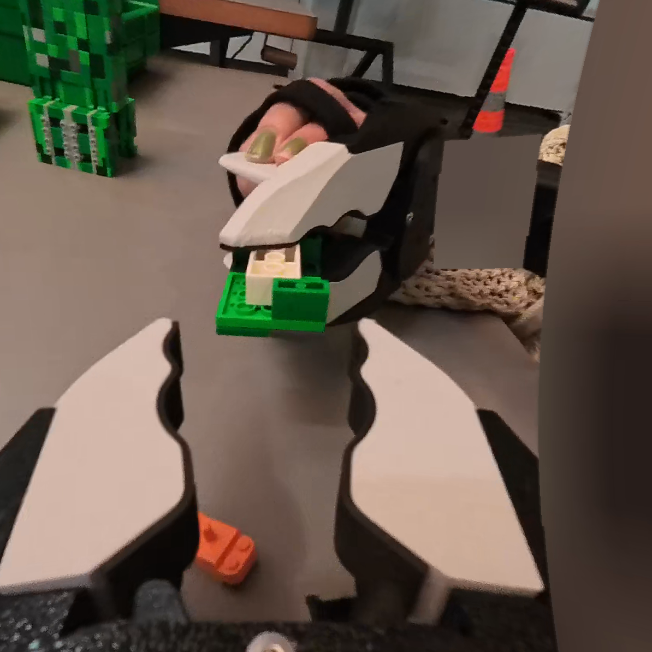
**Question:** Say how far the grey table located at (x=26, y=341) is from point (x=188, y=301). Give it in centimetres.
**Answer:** Around 9.5 cm.

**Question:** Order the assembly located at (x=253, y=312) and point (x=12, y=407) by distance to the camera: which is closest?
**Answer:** The assembly located at (x=253, y=312).

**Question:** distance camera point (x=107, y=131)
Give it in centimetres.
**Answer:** Around 35.2 cm.

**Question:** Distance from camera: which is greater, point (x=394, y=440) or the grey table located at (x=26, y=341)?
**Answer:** The grey table located at (x=26, y=341).

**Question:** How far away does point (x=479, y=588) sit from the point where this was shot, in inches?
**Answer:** Around 2.4 in.

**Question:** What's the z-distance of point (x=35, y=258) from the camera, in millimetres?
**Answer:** Around 265 mm.

